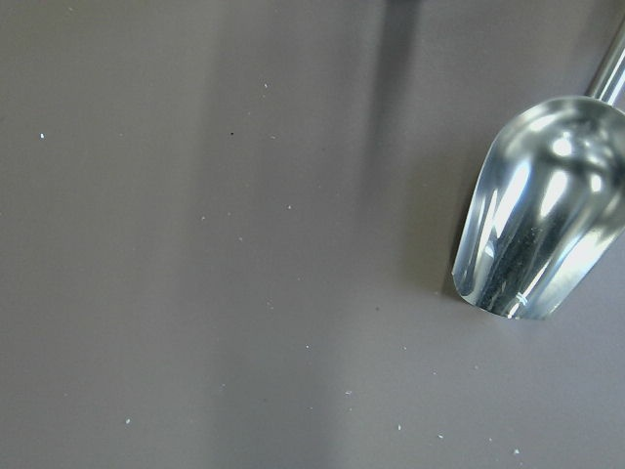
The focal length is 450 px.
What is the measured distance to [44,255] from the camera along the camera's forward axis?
13.47 inches

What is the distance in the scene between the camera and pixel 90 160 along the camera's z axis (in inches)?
13.48

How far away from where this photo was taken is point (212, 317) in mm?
330

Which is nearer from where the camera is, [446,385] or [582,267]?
[582,267]

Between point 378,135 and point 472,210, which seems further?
point 378,135

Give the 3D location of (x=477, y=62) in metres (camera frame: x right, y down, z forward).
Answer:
(0.116, -0.122, 0.321)

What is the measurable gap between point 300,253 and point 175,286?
0.315 feet

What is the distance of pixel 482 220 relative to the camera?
294mm

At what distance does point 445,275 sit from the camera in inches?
12.48

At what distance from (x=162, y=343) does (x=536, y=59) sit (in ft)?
1.10

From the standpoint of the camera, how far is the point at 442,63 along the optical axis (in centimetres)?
32.3

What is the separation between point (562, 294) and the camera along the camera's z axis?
0.29 meters

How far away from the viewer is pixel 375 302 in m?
0.32

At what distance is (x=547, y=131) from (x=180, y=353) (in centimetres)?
29.3

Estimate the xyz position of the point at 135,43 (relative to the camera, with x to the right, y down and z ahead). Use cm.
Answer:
(-13.6, -14.4, 34.3)

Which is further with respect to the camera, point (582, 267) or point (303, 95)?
point (303, 95)

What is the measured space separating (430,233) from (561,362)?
0.12 meters

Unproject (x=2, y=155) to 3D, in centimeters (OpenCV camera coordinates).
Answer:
(-24.1, -6.0, 34.8)

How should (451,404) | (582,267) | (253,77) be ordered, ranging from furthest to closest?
(253,77), (451,404), (582,267)

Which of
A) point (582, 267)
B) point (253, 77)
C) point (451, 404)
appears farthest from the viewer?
point (253, 77)

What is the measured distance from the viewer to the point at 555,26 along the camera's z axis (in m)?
0.32

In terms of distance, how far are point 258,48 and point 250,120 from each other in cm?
5.4

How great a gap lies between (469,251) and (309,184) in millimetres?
120
